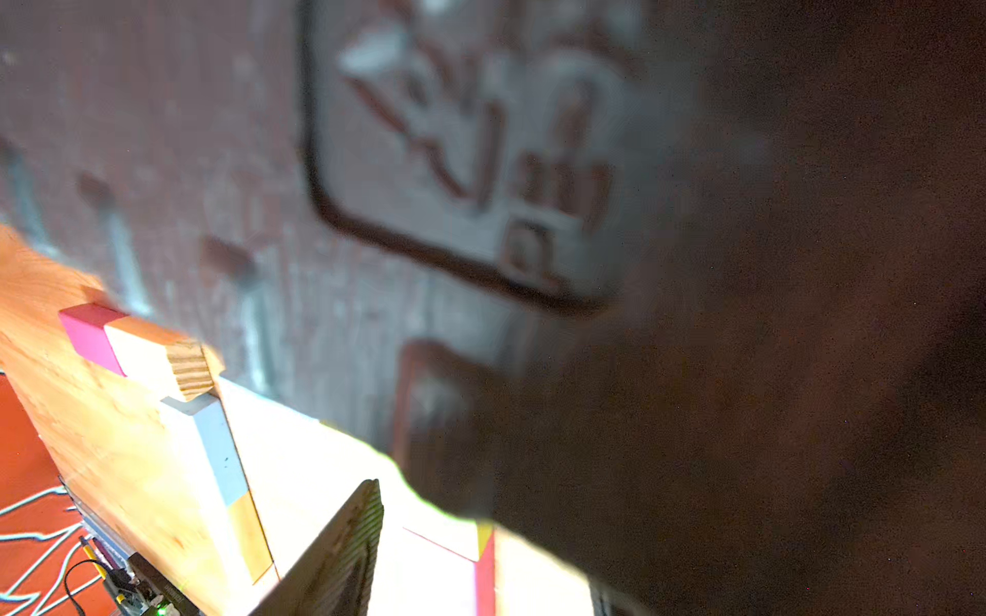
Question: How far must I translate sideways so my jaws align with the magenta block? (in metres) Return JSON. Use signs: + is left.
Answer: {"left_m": 0.233}

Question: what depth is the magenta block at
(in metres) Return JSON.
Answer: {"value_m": 0.199}

